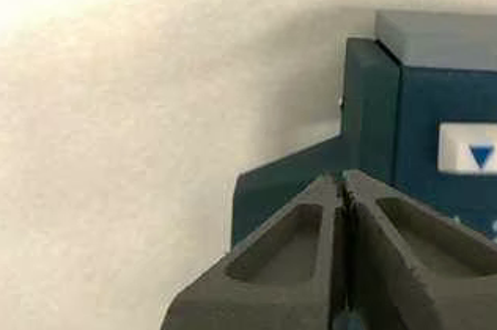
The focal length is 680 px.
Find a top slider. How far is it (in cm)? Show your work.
Location: (471, 151)
Opposite edges: (472, 123), (472, 175)
Span in the image = 175 - 123 = 52 px
Real span: about 1.5 cm
Depth = focal length * real span / span in the image = 680 * 1.5 / 52 = 19.6 cm
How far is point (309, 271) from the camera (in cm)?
9.2
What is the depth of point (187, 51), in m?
0.286
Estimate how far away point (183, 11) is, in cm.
28.3
